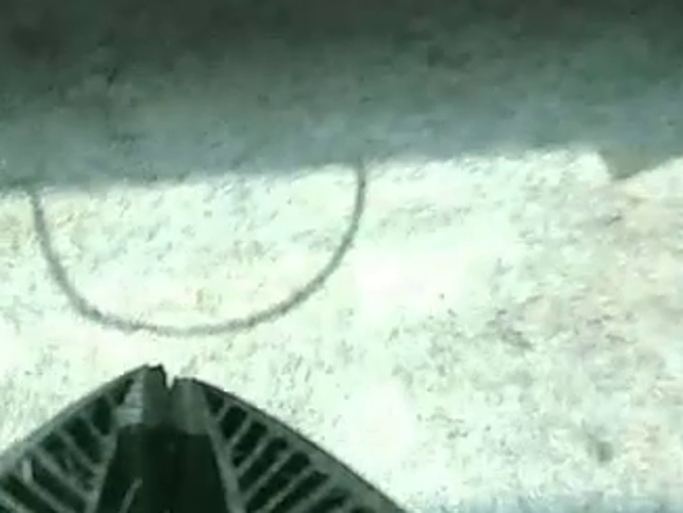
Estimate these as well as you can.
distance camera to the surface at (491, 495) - 22.1 centimeters.
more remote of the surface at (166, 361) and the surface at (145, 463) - The surface at (166, 361).
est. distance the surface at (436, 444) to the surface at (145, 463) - 12.9 centimeters.
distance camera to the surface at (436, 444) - 22.8 centimeters.
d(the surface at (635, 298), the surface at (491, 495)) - 6.6 centimeters.
